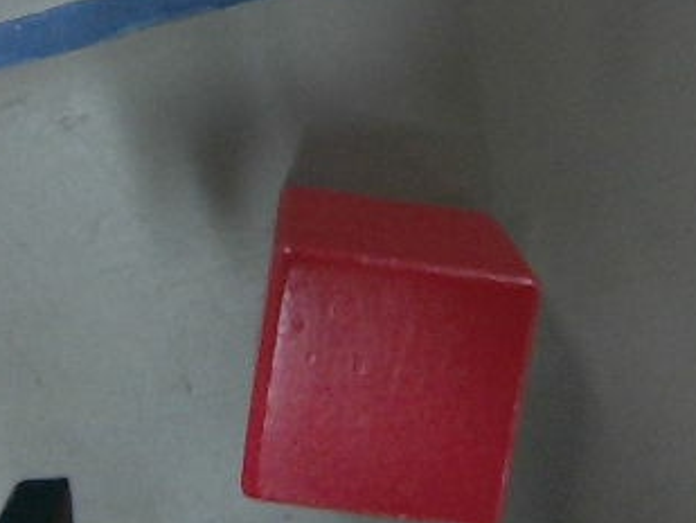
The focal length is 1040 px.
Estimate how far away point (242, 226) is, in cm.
23.2
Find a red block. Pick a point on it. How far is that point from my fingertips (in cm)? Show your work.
Where the fingertips would meet: at (384, 496), depth ≈ 16.0 cm
Red block: at (399, 325), depth ≈ 18.6 cm
Forward = object depth − fingertip depth = 18.6 − 16.0 = 2.6 cm
Right of the fingertips ≈ 0.5 cm
Down from the fingertips ≈ -2.1 cm
Straight-line distance = √(forward² + right² + down²) = √(2.6² + 0.5² + (-2.1)²) = 3.4 cm
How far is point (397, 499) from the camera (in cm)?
19.1
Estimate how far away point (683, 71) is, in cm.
22.6
